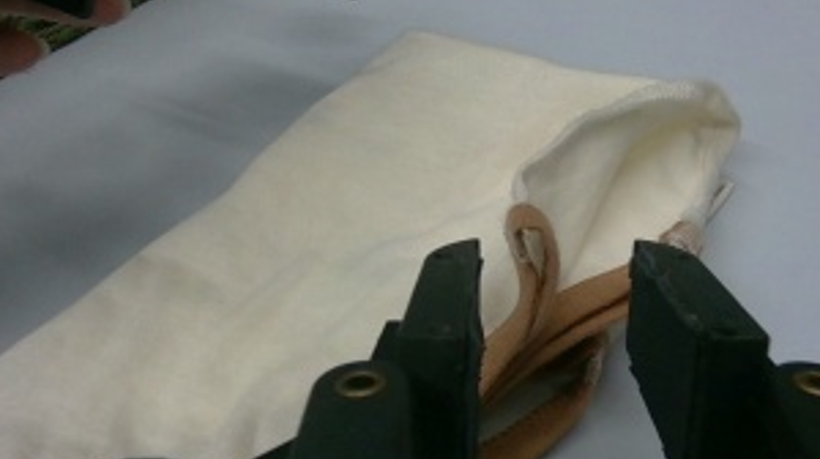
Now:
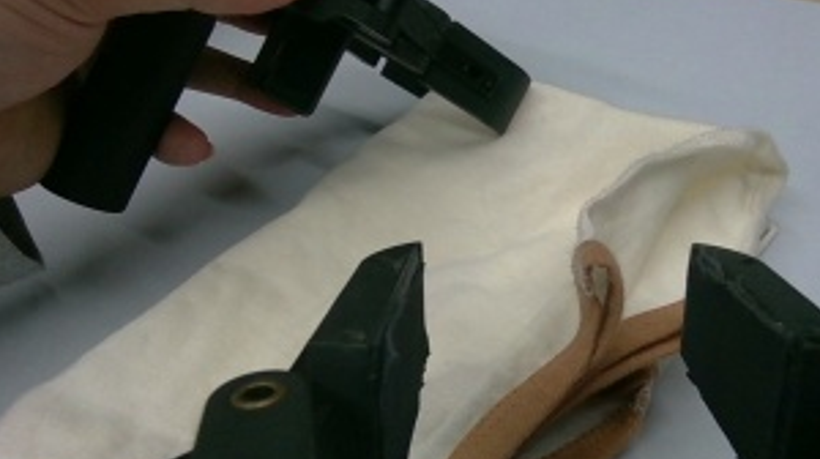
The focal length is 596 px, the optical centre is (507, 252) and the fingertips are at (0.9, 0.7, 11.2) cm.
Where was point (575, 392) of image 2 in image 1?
[517, 366]
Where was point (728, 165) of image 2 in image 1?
[677, 119]
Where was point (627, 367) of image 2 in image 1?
[572, 337]
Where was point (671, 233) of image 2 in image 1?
[618, 193]
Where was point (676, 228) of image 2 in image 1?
[624, 187]
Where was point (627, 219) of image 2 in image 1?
[568, 181]
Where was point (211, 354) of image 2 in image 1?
[134, 353]
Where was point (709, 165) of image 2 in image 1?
[656, 119]
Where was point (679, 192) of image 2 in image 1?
[625, 150]
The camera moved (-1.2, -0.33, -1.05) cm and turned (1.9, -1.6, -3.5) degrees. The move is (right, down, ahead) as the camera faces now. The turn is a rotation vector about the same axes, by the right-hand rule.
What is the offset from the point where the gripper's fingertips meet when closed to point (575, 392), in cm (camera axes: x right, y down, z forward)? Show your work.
Match in image 1: (517, 366)
Lens distortion: small
Without the rotation = (517, 366) rotated by (-1.9, 1.6, 3.5) degrees = (526, 388)
Parallax in x = 526 - 575 = -49 px
Pixels from centre = 526 - 507 = 19 px
Depth = (focal length * move right - pixels from centre * move ahead) / parallax = (596 * (-1.2) - 19 * (-1.05)) / (-49) = (-715.2 - (-19.95)) / (-49) = -695.25 / (-49) = 14.2 cm
Right of the camera = (x - centre x) * depth / focal length = (575 - 507) * 14.2 / 596 = 1.6 cm
Down from the camera = (y - centre y) * depth / focal length = (392 - 252) * 14.2 / 596 = 3.3 cm
From the fingertips = (right, down, depth) - fingertips = (1.6, 3.3, 14.2) - (0.9, 0.7, 11.2) = (0.7, 2.6, 3.0) cm
Between the fingers? no
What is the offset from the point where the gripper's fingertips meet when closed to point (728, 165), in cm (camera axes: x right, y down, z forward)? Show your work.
Match in image 1: (677, 119)
Lens distortion: small
Without the rotation = (677, 119) rotated by (-1.9, 1.6, 3.5) degrees = (701, 150)
Parallax in x = 701 - 728 = -27 px
Pixels from centre = 701 - 507 = 194 px
Depth = (focal length * move right - pixels from centre * move ahead) / parallax = (596 * (-1.2) - 194 * (-1.05)) / (-27) = (-715.2 - (-203.7)) / (-27) = -511.5 / (-27) = 18.9 cm
Right of the camera = (x - centre x) * depth / focal length = (728 - 507) * 18.9 / 596 = 7.0 cm
Down from the camera = (y - centre y) * depth / focal length = (165 - 252) * 18.9 / 596 = -2.8 cm
From the fingertips = (right, down, depth) - fingertips = (7.0, -2.8, 18.9) - (0.9, 0.7, 11.2) = (6.1, -3.5, 7.7) cm
Between the fingers? no
